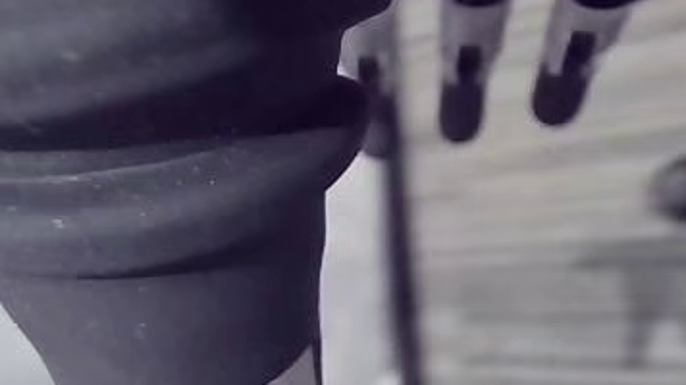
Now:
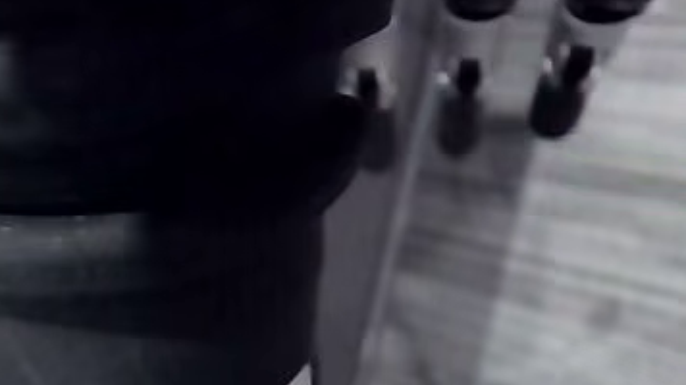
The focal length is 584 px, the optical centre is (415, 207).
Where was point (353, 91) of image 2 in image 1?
on the gripper
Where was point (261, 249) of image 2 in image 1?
on the gripper
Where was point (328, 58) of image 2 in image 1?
on the gripper
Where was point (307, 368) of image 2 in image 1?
on the gripper
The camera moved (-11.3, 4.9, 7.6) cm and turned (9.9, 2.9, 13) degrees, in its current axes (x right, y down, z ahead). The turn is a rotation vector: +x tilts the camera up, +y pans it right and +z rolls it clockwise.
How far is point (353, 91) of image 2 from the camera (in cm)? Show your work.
Same point in image 1: it moves with the camera, so can't triangulate
Estimated depth ≈ 15.1 cm
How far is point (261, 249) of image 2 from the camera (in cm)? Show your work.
Same point in image 1: it moves with the camera, so can't triangulate
Estimated depth ≈ 6.5 cm
